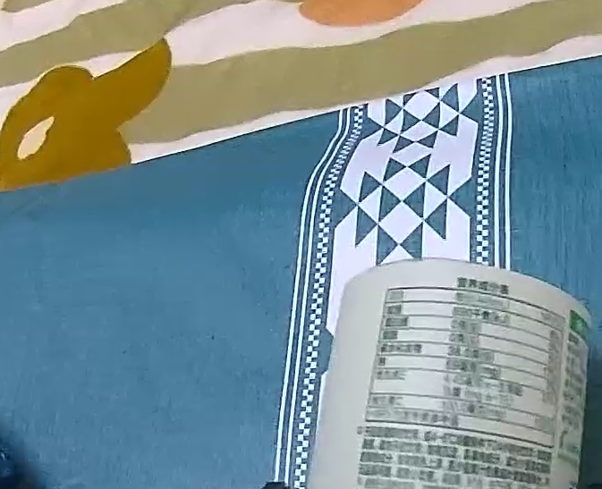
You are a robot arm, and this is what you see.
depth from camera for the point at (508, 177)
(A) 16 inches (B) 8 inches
(B)
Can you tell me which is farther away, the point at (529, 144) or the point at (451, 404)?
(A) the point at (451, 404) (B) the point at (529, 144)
(B)
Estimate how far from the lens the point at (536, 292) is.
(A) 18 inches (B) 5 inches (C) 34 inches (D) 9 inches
(B)
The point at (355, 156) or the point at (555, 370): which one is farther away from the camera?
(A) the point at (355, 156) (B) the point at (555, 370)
(A)
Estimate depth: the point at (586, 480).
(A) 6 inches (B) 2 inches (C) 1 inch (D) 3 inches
(A)
